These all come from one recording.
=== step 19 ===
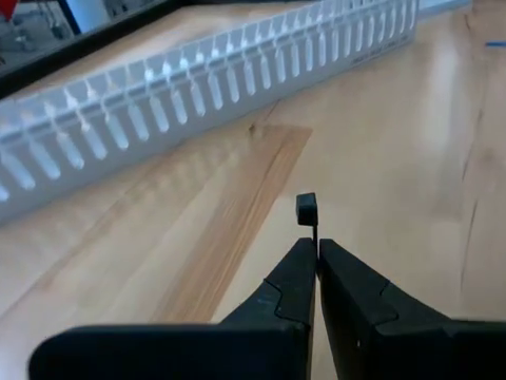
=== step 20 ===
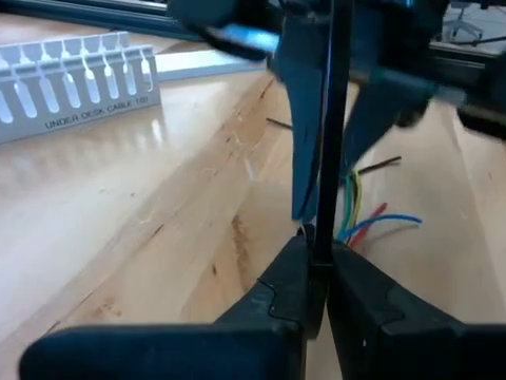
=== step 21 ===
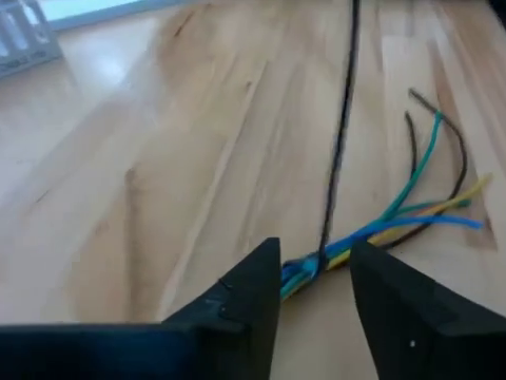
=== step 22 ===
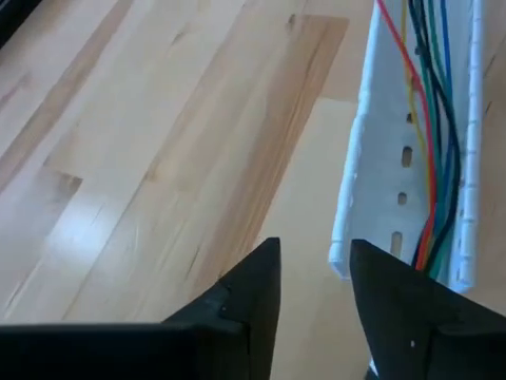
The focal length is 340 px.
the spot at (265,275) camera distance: 8 cm
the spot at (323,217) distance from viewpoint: 19 cm
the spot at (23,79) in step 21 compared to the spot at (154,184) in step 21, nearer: the spot at (154,184) in step 21
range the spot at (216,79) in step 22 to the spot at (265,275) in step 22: 21 cm
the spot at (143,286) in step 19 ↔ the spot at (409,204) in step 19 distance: 14 cm
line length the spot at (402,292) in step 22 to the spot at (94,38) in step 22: 35 cm
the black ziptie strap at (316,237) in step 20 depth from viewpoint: 9 cm
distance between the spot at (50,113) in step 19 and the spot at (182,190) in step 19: 9 cm
